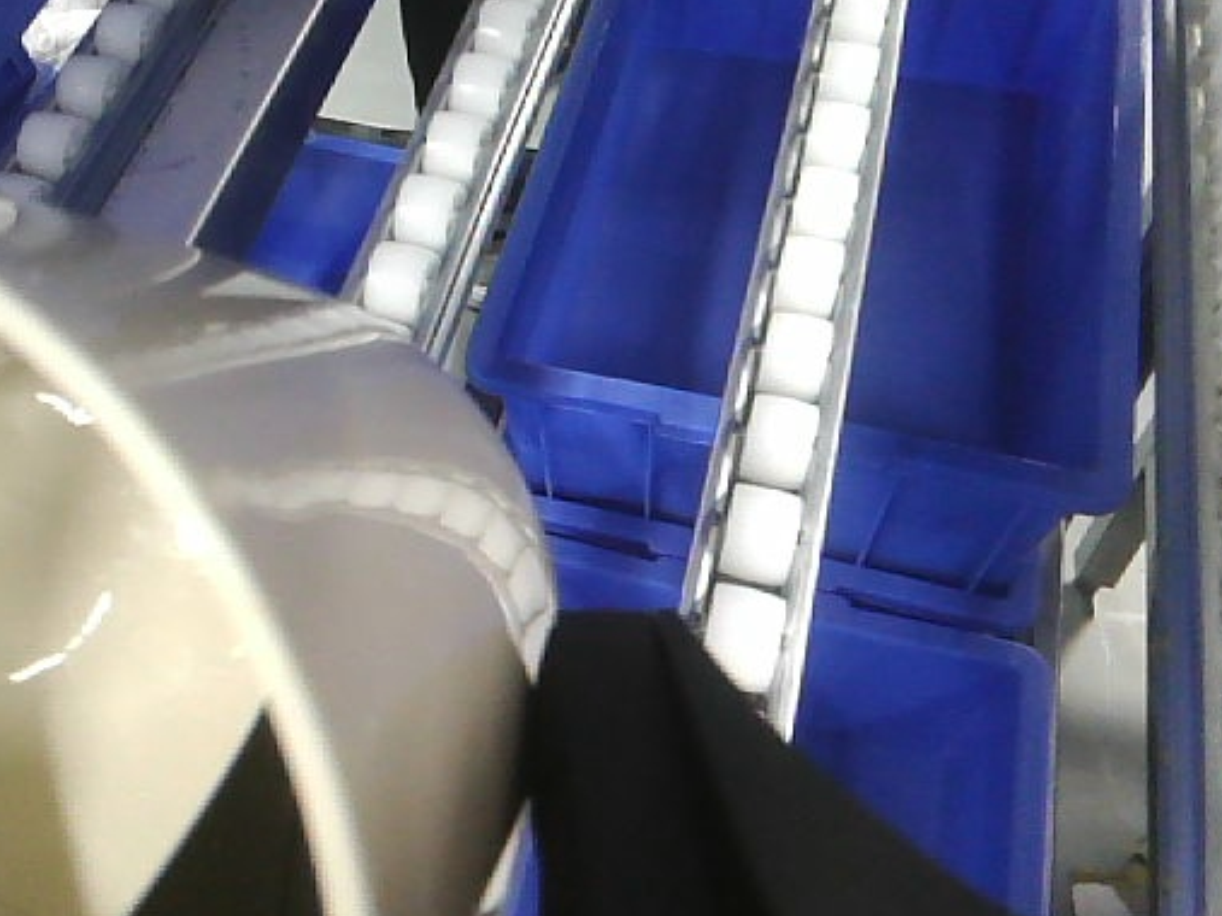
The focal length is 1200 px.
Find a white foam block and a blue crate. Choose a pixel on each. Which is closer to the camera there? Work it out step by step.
White foam block: pixel (745, 620), depth ≈ 37.1 cm
Blue crate: pixel (994, 384), depth ≈ 78.6 cm
Depths: 37.1 < 78.6
Closer to the camera: white foam block
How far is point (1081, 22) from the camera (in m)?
0.853
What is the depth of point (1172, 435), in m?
0.411
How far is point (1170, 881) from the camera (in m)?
0.335
